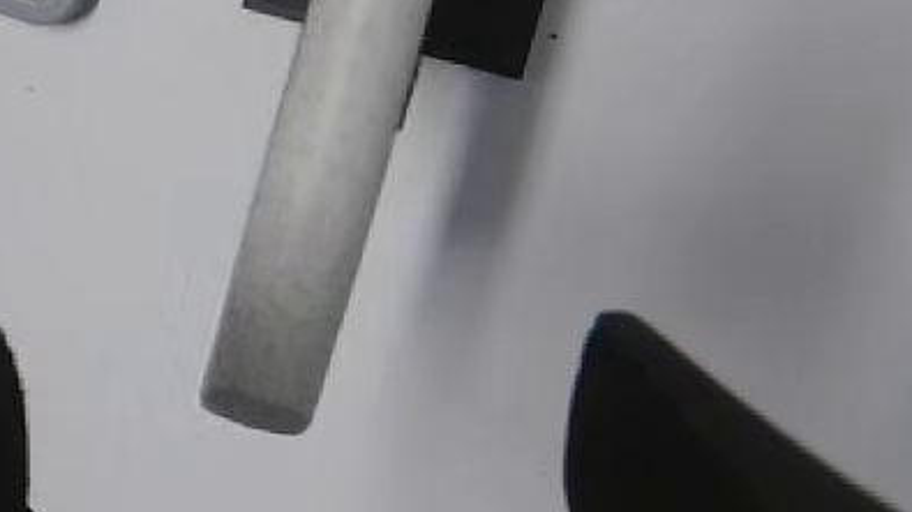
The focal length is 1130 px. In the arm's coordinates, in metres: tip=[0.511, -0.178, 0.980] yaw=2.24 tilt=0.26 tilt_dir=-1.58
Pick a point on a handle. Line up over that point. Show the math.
Handle: pixel (356, 63)
Spot straight below the gripper: (362, 259)
Error right in the image ≈ -0.001 m
Error up in the image ≈ 0.029 m
Image right, in the arm's axes = (cos(yaw), sin(yaw)) = (cos(2.24), sin(2.24)) = (-0.620, 0.784)
Image up, in the arm's axes = (-sin(yaw), cos(yaw)) = (-0.784, -0.620)
Move = error right * image right + error up * image up = -0.001 * (-0.620, 0.784) + 0.029 * (-0.784, -0.620) = (-0.022, -0.019) m
Target = tip + move = (0.511, -0.178) + (-0.022, -0.019) = (0.489, -0.197) m
Distance to move = sqrt((-0.022)^2 + (-0.019)^2) = 0.029 m
Lined up before moving (within 0.02 m)? 0.029 >= 0.02, so no
